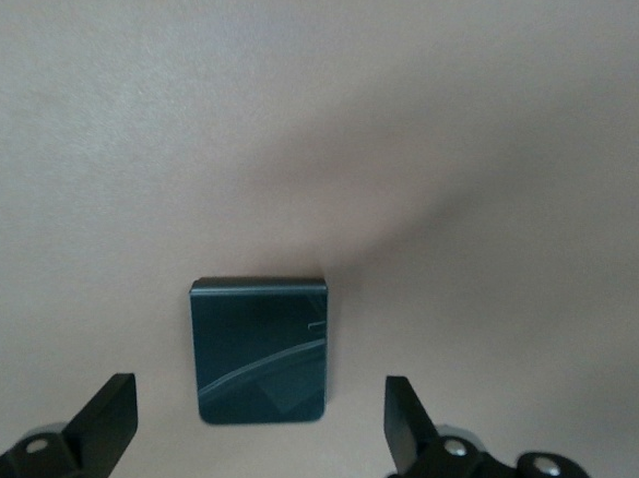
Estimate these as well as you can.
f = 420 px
Q: How far away is the black phone at x=259, y=349 from the hand's fingertips?
A: Roughly 2.3 inches.
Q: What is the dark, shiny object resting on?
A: a plain, pale surface
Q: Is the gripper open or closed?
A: open
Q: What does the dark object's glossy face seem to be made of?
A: glass or shiny plastic
